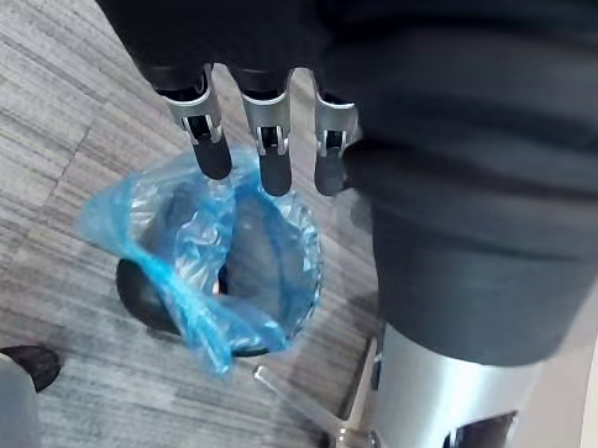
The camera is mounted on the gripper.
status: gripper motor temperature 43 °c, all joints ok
> what's the real distance the spot at (99, 22) to the small dark bin at pixel (138, 293)
Estimated: 421 millimetres.
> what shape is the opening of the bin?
roughly round
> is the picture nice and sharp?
no, it's fairly soft and a bit blurry, especially up close.
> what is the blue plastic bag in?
it's lining a dark bin that sits on the floor.
> How far into the scene is the small dark bin at pixel (138, 293), counting from the camera?
Somewhere near 605 millimetres.
> Has the spot at (64, 406) got more than 1000 millimetres of space between it and the camera? Answer yes or no.
no
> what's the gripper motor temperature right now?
the gripper motor is at 43 °c.
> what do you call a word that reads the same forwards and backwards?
it's called a palindrome.
